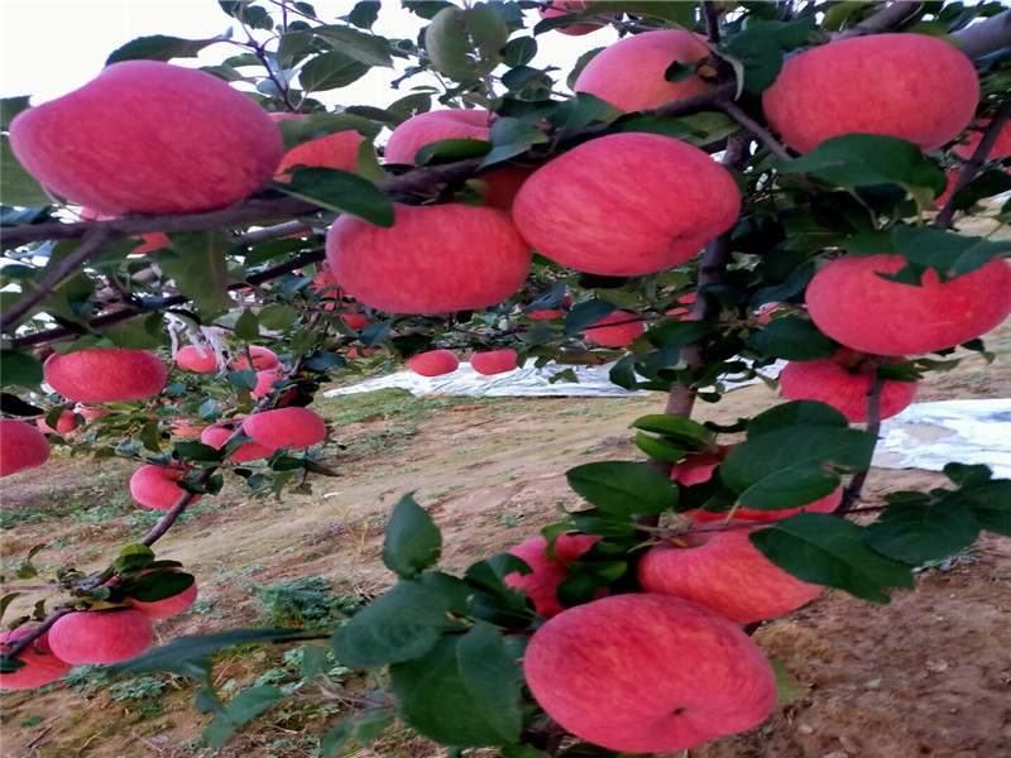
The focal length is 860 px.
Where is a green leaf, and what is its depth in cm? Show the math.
Position in the image: (868, 163)
Edge pixels: (779, 162), (943, 173)
Span in pixels = √((943 − 779)² + (173 − 162)²) = 164 px
Real span ≈ 6.0 cm
Depth = focal length × real span / span in pixels = 860 × 6.0 / 164 = 31.5 cm
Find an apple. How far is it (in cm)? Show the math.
Position in the image: (149, 142)
Edge pixels: (10, 139), (281, 144)
Span in pixels = √((281 − 10)² + (144 − 139)²) = 271 px
Real span ≈ 9.3 cm
Depth = focal length × real span / span in pixels = 860 × 9.3 / 271 = 29.5 cm
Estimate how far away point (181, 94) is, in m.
0.30
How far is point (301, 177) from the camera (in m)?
0.30
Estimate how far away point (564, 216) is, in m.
0.34
